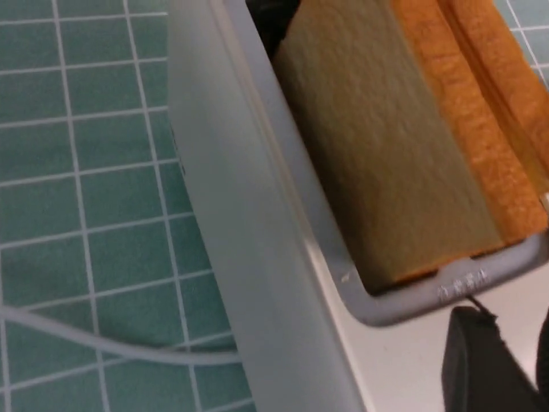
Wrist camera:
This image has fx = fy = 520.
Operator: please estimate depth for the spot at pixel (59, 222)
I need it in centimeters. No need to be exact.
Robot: Roughly 32 centimeters.
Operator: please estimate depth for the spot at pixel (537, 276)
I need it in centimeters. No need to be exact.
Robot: Roughly 18 centimeters.
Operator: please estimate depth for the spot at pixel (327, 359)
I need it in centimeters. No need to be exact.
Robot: Roughly 16 centimeters.
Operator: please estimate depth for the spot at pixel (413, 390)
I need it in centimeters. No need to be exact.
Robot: Roughly 15 centimeters.
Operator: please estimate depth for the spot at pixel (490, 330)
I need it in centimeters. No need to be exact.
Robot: Roughly 10 centimeters.
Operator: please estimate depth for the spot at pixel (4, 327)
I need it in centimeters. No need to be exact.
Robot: Roughly 29 centimeters.
